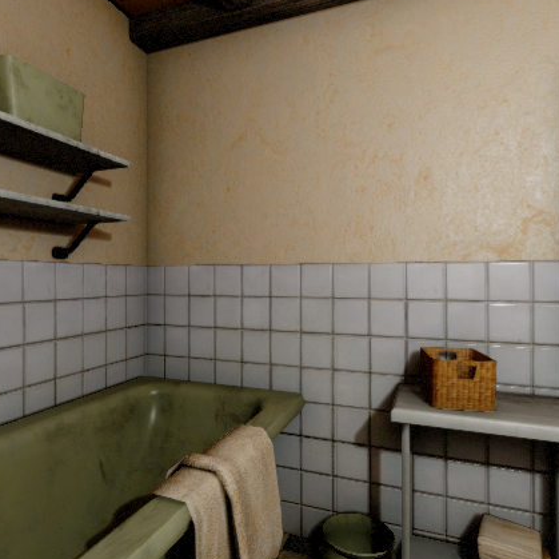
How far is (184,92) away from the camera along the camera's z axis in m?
2.53

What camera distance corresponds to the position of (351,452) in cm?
224

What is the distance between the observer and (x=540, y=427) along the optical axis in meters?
1.57

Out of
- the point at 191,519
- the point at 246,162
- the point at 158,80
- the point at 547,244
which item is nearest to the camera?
the point at 191,519

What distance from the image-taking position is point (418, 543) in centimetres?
206

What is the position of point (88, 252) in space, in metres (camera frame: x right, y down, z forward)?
(-1.00, -0.14, 2.15)

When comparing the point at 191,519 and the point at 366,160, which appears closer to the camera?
the point at 191,519

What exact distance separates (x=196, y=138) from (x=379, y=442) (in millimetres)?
1960

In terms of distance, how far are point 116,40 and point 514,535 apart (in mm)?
3081

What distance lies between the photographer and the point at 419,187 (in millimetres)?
2128

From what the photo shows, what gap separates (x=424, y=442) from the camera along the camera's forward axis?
2128mm

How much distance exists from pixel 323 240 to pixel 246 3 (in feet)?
4.25

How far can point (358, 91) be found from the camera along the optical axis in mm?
2217

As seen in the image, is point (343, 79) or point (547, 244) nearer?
point (547, 244)

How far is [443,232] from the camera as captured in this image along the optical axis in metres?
2.10

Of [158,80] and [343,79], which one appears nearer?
[343,79]

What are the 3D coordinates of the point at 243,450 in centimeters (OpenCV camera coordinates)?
(-13, 59, 148)

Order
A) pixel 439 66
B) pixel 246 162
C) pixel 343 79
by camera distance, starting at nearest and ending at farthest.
1. pixel 439 66
2. pixel 343 79
3. pixel 246 162

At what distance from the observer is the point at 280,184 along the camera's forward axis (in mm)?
2348

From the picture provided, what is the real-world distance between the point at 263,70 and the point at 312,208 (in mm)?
839

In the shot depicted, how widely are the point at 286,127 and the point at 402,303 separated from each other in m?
1.12

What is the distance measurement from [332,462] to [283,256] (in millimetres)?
1112

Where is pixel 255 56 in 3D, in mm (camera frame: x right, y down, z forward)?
(-143, -1253, 2391)
